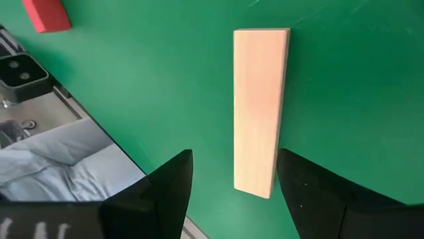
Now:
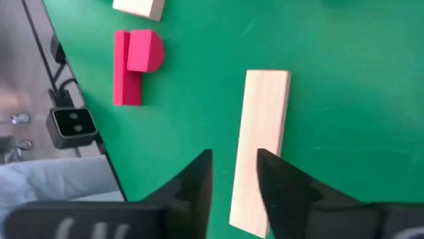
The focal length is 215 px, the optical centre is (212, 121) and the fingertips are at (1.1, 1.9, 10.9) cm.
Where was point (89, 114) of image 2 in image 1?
[32, 59]
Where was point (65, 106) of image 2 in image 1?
[2, 56]
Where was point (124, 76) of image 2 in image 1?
out of view
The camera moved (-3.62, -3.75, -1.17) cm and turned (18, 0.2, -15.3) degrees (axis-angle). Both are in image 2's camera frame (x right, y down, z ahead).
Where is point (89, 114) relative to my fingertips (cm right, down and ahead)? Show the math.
Match in image 1: (32, 59)
Lens distortion: small
Without the rotation = (32, 59) rotated by (-18, -0.2, 15.3) degrees = (56, 85)
Parallax in x = 56 - 89 = -33 px
Pixels from centre = 56 - 212 = -156 px
Depth = (focal length * move right - pixels from centre * move ahead) / parallax = (215 * (-3.62) - (-156) * (-1.17)) / (-33) = (-778.3 - 182.52) / (-33) = -960.82 / (-33) = 29.1 cm
Right of the camera: about -16.8 cm
Down from the camera: about -0.9 cm
From the fingertips = (right, down, depth) - fingertips = (-16.8, -0.9, 29.1) - (1.1, 1.9, 10.9) = (-17.9, -2.8, 18.2) cm
If I closed now, would that point be between the fingertips? no
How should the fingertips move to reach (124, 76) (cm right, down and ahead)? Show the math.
Match in image 1: out of view, so can't triangulate
Depth: about 21.7 cm
Right of the camera = (x - centre x) * depth / focal length = (124 - 212) * 21.7 / 215 = -8.9 cm
Down from the camera = (y - centre y) * depth / focal length = (76 - 121) * 21.7 / 215 = -4.5 cm
From the fingertips = (right, down, depth) - fingertips = (-8.9, -4.5, 21.7) - (1.1, 1.9, 10.9) = (-10.0, -6.4, 10.8) cm
If I closed now, would that point be between the fingertips? no
